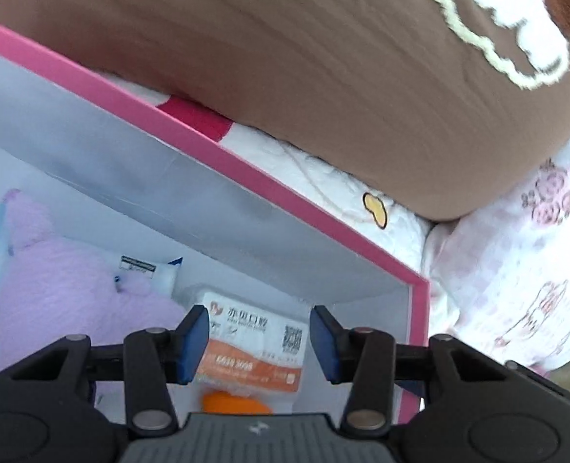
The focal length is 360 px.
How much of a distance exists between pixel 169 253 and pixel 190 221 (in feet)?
0.090

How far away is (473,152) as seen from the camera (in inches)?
10.75

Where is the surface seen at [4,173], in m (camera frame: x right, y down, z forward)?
(-0.156, -0.033, 0.157)

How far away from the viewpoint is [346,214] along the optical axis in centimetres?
30.1

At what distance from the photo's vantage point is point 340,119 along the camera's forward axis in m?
0.255

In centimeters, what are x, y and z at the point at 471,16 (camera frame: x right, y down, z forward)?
(12.2, -13.6, 18.0)

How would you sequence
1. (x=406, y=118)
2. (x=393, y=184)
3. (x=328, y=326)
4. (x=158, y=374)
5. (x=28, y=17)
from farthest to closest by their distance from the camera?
(x=393, y=184) > (x=406, y=118) > (x=28, y=17) > (x=328, y=326) > (x=158, y=374)

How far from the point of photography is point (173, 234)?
20.4 centimetres

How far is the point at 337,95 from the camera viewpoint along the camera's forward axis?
9.27 inches

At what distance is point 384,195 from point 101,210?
0.256 meters

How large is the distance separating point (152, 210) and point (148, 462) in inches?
6.30

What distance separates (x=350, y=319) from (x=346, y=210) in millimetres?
109

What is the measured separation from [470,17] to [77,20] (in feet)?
0.791

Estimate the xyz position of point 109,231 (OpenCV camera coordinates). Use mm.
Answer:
(-97, 0, 184)

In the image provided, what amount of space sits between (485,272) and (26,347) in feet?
1.206

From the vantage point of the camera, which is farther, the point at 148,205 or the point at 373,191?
the point at 373,191

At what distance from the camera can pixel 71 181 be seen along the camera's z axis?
17.6cm

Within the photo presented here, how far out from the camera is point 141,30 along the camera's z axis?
177 mm

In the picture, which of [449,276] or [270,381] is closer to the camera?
[270,381]

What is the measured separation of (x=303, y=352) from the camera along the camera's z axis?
0.738 ft

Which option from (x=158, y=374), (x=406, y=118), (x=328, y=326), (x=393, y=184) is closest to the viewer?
(x=158, y=374)

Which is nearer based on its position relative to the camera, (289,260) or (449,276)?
(289,260)

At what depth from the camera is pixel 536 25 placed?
17.7 cm
